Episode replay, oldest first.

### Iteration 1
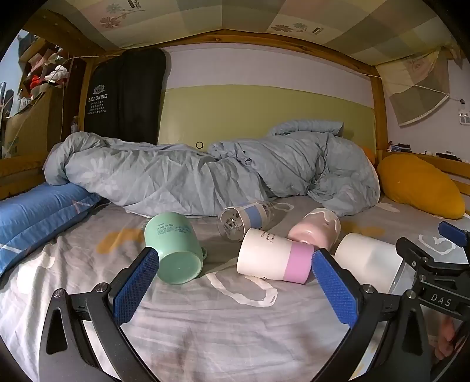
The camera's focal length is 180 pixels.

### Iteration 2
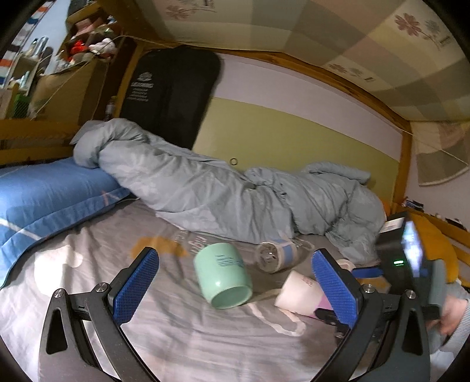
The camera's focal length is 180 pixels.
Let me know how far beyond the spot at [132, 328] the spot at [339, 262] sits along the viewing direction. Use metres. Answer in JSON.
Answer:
{"estimate_m": 0.190}
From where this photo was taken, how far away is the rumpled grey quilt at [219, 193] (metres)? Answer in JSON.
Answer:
{"estimate_m": 0.532}
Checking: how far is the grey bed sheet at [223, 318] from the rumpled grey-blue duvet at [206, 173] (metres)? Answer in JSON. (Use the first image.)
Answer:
{"estimate_m": 0.414}
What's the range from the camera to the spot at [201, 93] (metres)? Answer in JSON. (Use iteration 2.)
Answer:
{"estimate_m": 0.830}
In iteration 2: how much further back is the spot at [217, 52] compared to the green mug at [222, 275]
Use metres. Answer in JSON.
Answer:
{"estimate_m": 0.549}
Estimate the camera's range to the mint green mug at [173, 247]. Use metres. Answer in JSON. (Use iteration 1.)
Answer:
{"estimate_m": 0.227}
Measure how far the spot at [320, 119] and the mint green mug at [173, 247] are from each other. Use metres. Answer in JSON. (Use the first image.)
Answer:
{"estimate_m": 1.083}
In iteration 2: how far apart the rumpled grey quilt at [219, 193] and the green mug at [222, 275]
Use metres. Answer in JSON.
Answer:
{"estimate_m": 0.307}
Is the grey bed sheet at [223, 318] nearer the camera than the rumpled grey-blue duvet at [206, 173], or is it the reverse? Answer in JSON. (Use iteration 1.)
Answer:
{"estimate": "grey bed sheet"}
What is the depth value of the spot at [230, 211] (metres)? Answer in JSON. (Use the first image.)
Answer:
{"estimate_m": 0.399}
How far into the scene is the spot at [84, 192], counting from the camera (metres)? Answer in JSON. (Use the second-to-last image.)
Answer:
{"estimate_m": 0.452}
